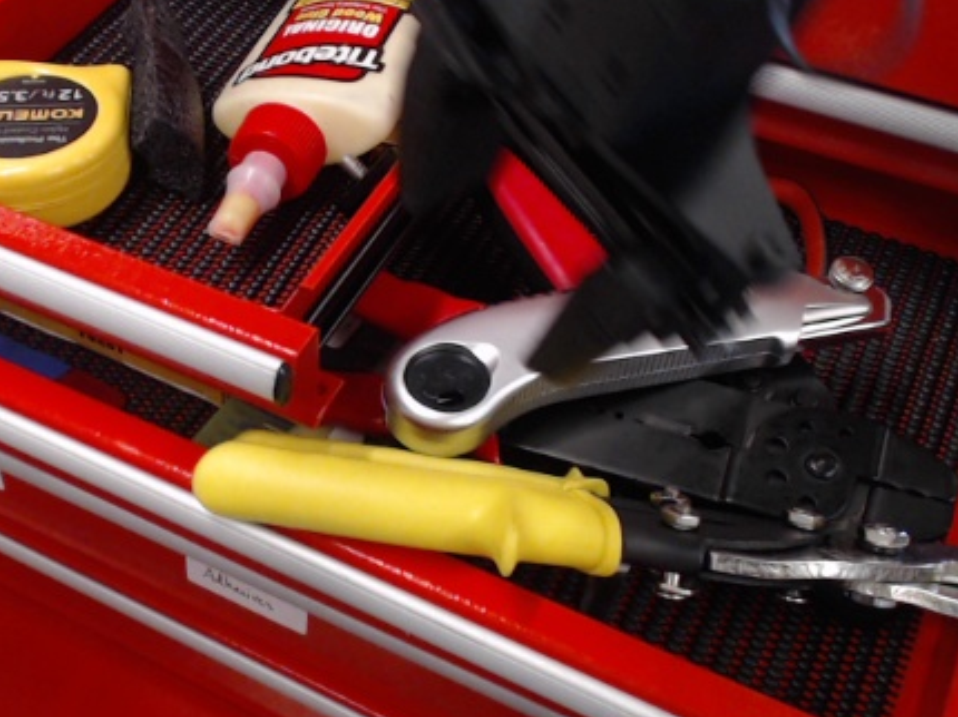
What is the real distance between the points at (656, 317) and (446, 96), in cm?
6.8
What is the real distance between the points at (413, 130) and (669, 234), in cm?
6.6
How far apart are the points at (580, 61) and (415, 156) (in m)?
0.069
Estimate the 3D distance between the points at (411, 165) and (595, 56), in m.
0.077
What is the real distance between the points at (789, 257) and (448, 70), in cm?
7.8
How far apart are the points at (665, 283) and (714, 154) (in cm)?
2.5
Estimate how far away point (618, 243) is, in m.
0.261
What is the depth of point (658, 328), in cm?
26.2
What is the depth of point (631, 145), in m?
0.243
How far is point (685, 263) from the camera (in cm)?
24.5
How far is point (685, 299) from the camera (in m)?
0.251
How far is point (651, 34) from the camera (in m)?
0.220
